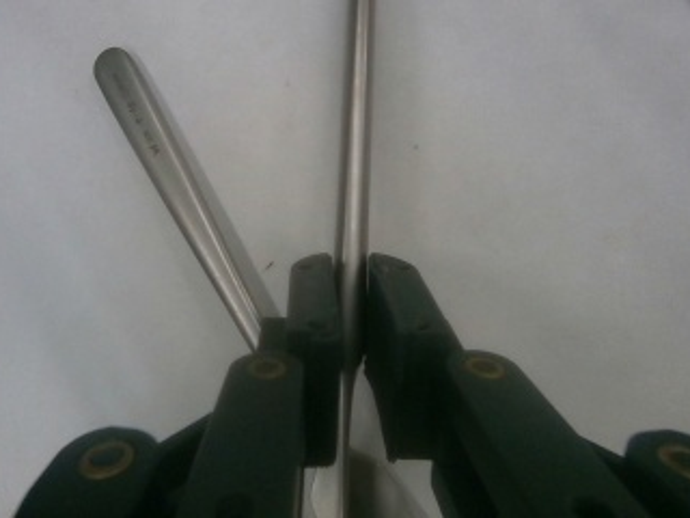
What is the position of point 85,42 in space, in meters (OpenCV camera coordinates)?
(-0.080, -0.067, 0.138)

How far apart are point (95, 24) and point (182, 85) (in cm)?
3.6

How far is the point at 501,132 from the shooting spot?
124 millimetres

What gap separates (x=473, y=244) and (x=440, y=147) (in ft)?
0.09

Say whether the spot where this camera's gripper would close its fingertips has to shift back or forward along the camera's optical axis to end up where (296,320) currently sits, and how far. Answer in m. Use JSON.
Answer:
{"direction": "back", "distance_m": 0.037}

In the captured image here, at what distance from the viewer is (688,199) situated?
0.12 m

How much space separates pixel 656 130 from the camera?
4.76 inches

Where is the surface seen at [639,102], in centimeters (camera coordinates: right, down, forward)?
(7.3, -3.9, 12.2)

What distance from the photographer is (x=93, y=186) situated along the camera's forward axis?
135 millimetres

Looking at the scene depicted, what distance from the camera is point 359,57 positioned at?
0.12 meters

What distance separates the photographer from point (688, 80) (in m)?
0.12

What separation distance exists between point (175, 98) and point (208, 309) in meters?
0.06

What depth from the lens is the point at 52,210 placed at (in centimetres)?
13.5

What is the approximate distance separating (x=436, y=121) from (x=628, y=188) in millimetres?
50

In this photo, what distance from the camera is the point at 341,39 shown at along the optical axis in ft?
0.43

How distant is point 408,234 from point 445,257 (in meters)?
0.01

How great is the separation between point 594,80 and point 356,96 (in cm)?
6.0

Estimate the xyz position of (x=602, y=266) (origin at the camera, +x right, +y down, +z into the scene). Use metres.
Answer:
(0.063, 0.002, 0.120)

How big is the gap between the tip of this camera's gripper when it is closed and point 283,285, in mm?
22

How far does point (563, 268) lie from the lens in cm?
12.1

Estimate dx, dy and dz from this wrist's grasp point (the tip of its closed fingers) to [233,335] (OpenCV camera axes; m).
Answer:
(-0.031, 0.015, 0.015)

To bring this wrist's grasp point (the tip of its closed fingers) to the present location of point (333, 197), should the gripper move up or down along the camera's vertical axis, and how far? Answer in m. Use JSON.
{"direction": "up", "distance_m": 0.023}
